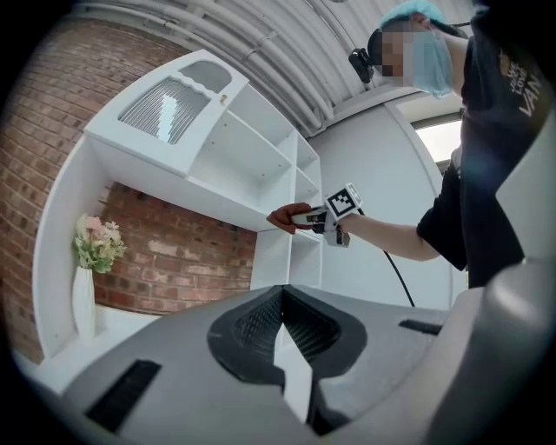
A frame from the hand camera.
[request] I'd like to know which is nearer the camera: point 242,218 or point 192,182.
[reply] point 192,182
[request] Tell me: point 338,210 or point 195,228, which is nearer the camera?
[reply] point 338,210
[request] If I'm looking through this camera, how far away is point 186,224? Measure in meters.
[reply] 0.508 meters
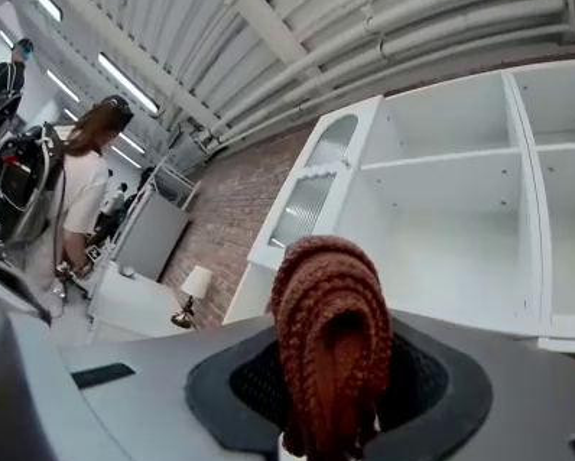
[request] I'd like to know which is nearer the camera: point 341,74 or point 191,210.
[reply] point 341,74
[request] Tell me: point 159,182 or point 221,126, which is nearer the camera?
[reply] point 221,126
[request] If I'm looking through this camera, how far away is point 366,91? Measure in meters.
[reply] 1.263 meters
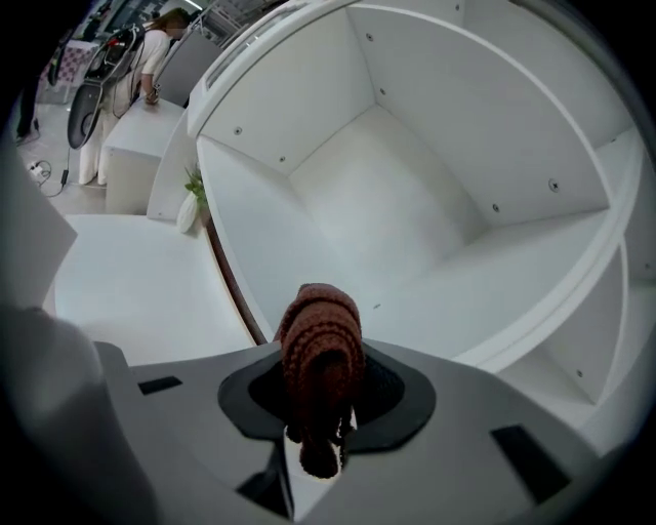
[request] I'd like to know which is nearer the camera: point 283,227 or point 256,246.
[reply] point 256,246
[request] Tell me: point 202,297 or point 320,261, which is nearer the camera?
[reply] point 320,261
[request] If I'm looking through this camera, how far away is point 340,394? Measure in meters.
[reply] 0.066 meters
